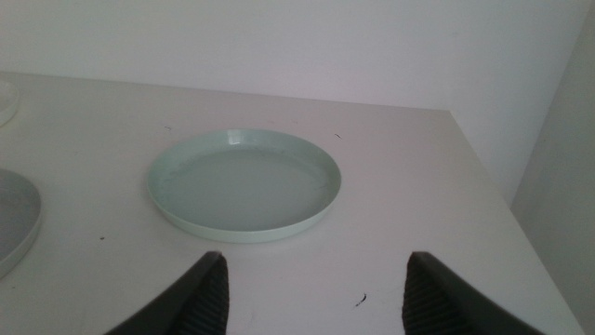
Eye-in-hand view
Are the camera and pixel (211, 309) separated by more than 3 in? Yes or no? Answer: Yes.
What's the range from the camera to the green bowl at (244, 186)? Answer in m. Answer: Roughly 0.415 m.
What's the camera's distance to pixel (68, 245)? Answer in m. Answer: Roughly 0.330 m.
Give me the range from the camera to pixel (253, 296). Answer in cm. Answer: Roughly 29.7 cm.
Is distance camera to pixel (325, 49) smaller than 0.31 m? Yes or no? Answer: No.
